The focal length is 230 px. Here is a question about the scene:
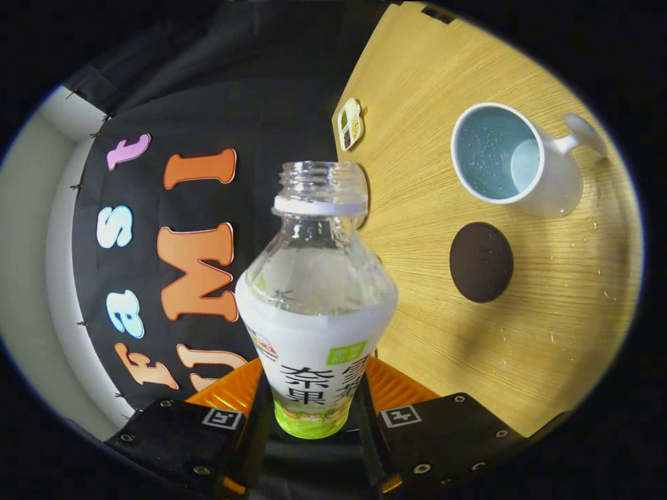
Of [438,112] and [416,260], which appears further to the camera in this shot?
[416,260]

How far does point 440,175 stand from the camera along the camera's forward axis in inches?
13.83

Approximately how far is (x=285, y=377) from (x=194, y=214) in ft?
2.573

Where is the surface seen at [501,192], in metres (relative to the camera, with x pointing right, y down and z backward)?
(0.203, -0.080, -0.210)

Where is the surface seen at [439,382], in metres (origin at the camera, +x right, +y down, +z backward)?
(0.212, 0.284, -0.331)

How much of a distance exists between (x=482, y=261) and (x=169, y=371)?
3.471 feet

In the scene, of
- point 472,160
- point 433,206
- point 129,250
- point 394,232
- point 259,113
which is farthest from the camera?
point 259,113

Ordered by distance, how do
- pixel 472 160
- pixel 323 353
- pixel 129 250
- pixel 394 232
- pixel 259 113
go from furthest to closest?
pixel 259 113 > pixel 129 250 > pixel 394 232 > pixel 472 160 > pixel 323 353

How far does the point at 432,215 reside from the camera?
0.387 meters

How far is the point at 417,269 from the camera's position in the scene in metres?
0.437

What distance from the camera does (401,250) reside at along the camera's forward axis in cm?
49.3

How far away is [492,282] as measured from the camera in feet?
0.865

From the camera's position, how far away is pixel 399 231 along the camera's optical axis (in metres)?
0.498

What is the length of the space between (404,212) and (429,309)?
23.5 centimetres

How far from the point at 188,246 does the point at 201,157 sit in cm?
39.9

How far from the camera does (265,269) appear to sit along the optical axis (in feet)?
0.259

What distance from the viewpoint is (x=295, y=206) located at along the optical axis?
0.074m

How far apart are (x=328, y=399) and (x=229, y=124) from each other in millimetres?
1028

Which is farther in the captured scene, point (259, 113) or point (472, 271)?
point (259, 113)

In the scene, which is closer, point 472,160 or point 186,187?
point 472,160

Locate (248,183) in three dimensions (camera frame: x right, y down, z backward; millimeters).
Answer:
(-294, -272, -731)

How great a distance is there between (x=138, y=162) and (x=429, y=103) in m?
1.085

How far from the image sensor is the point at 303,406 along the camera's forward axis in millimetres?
95
